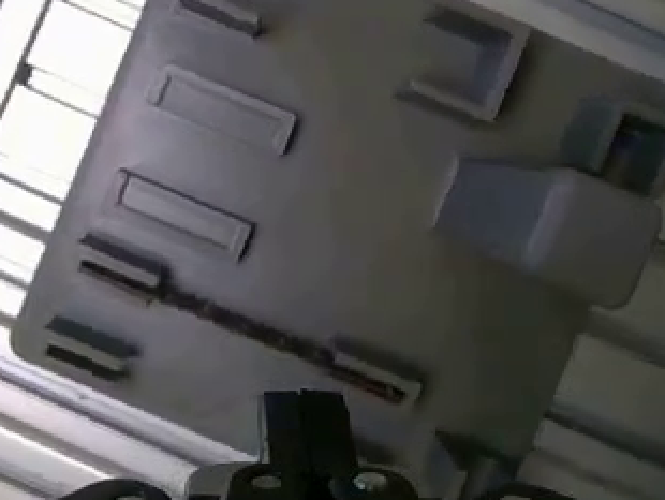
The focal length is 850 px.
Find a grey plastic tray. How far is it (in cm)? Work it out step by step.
Location: (303, 91)
Edge pixels: (102, 120), (583, 321)
Size in pixels = √((583 - 102)² + (321 - 120)²) = 521 px
True size ≈ 21.5 cm
Distance = focal length × true size / size in pixels = 850 × 21.5 / 521 = 35.1 cm
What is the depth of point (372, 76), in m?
0.345
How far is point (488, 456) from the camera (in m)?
0.349
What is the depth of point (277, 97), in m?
0.346
